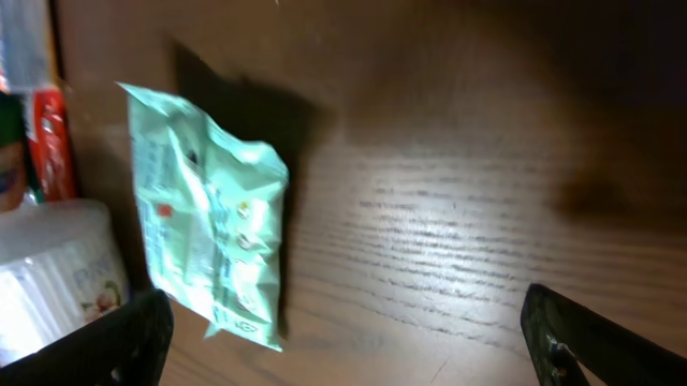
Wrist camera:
Give the pixel coordinates of the tub. (48, 280)
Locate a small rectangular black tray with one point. no small rectangular black tray in view
